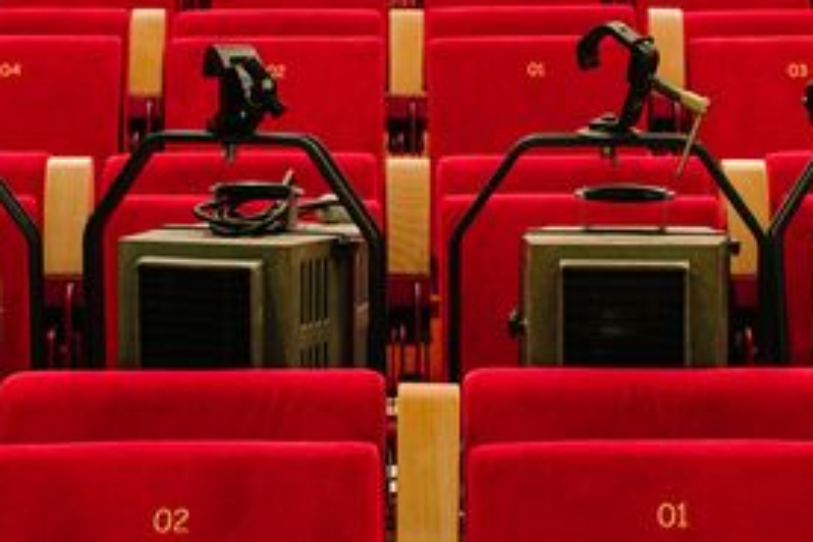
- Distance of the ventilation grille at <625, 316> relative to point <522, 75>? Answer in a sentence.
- In the real scene, point <522, 75> and the ventilation grille at <625, 316> are separated by 1.43 meters, point to point.
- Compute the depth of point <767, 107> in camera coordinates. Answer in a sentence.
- Point <767, 107> has a depth from the camera of 5.65 meters.
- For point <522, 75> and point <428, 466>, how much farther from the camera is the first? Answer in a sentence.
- Along the optical axis, point <522, 75> is offset behind point <428, 466> by 1.75 meters.
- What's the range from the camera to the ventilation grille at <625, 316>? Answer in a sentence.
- Measured from the camera, the ventilation grille at <625, 316> is 4.28 meters away.
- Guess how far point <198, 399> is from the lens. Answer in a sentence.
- In this image, the depth of point <198, 399> is roughly 4.01 meters.
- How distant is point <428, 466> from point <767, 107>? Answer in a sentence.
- The actual distance between point <767, 107> and point <428, 466> is close to 1.92 meters.
